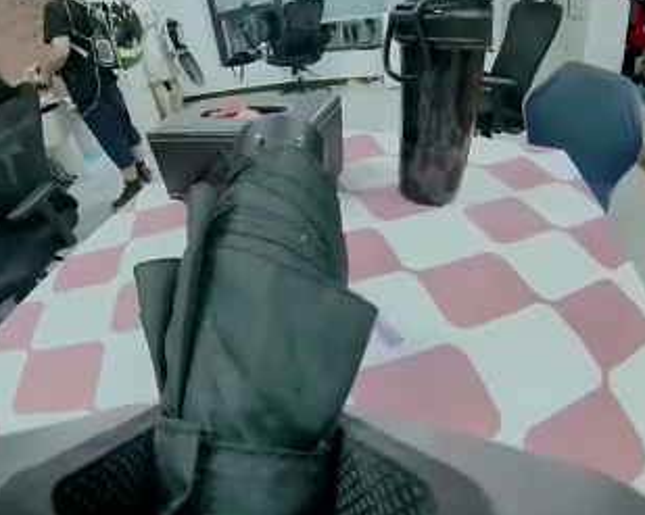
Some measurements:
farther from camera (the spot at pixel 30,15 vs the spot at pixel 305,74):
the spot at pixel 305,74
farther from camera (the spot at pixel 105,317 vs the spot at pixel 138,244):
the spot at pixel 138,244
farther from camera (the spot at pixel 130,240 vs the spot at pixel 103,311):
the spot at pixel 130,240
